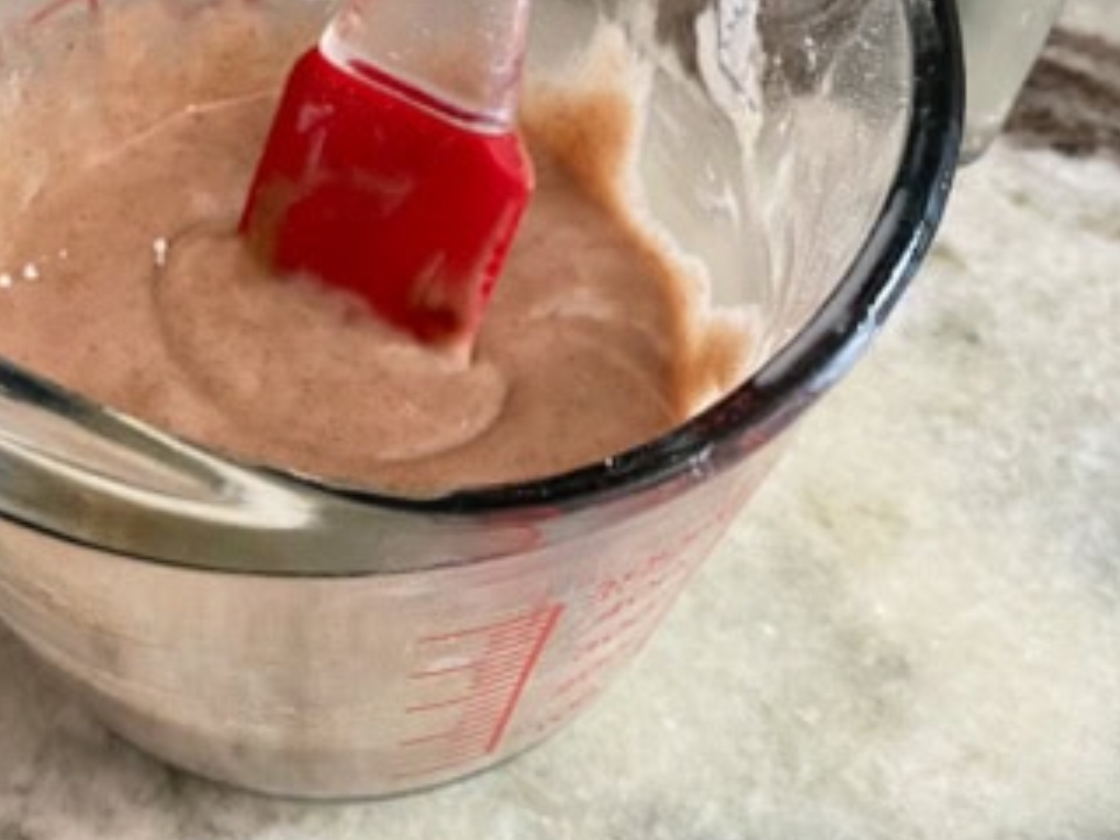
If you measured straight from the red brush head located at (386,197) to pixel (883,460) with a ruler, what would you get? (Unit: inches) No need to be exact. Just about 3 inches.
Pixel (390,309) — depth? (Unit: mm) Maybe 405 millimetres.
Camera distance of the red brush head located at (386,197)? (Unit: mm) 399 millimetres or so.
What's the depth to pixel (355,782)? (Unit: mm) Estimated at 385 millimetres.
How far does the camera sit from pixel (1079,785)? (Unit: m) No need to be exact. Around 0.40 metres.
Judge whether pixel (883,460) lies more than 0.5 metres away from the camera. no
